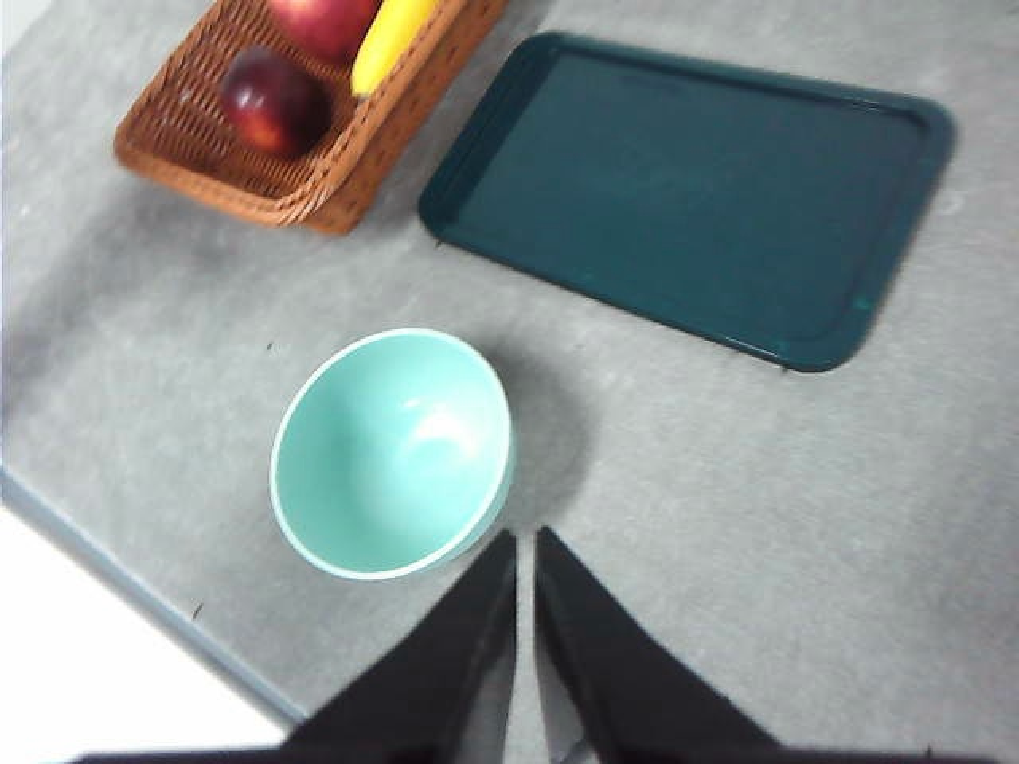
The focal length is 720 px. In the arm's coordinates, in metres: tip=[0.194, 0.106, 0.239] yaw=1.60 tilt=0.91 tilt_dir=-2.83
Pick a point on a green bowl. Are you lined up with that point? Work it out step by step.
Green bowl: pixel (390, 473)
Going straight down, the gripper lands at: (691, 682)
Error right in the image ≈ -0.141 m
Error up in the image ≈ 0.101 m
Image right, in the arm's axes = (cos(yaw), sin(yaw)) = (cos(1.60), sin(1.60)) = (-0.029, 1.000)
Image up, in the arm's axes = (-sin(yaw), cos(yaw)) = (-1.000, -0.029)
Move = error right × image right + error up × image up = -0.141 × (-0.029, 1.000) + 0.101 × (-1.000, -0.029) = (-0.097, -0.144) m
Target = tip + move = (0.194, 0.106) + (-0.097, -0.144) = (0.097, -0.038) m
Length of the move = √((-0.097)² + (-0.144)²) = 0.174 m
Lined up (within 0.02 m)? 0.174 ≥ 0.02, so no
